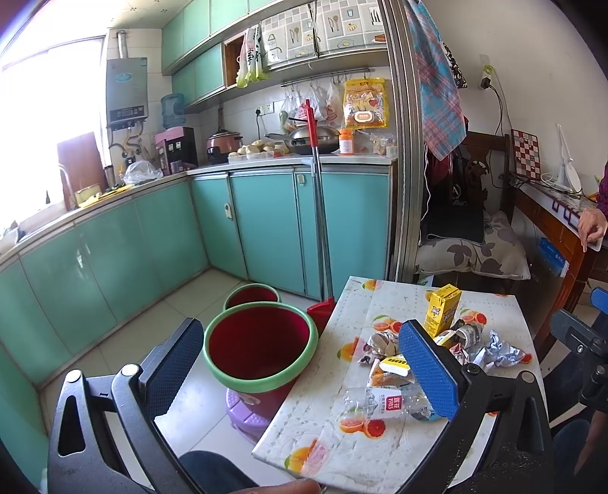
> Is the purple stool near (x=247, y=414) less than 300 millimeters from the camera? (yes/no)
no
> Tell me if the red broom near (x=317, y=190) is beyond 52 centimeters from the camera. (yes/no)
yes
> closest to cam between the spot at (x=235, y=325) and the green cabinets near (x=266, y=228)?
the spot at (x=235, y=325)
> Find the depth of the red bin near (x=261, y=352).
60.0 centimeters
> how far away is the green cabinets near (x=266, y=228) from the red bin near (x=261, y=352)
72.8 centimeters
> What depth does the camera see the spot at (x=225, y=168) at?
115.1 centimeters
